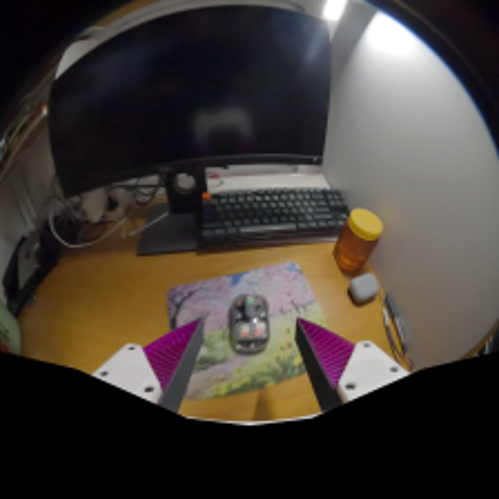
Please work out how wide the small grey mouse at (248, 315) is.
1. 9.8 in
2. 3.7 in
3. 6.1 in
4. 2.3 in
4.
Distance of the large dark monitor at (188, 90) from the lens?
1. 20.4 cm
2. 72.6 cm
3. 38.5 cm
1.
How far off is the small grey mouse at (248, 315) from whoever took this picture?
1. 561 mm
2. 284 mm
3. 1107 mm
2.
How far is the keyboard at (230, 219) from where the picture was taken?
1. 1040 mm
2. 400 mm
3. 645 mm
2.
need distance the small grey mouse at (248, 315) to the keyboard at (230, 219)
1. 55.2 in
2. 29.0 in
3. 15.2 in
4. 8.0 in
4.
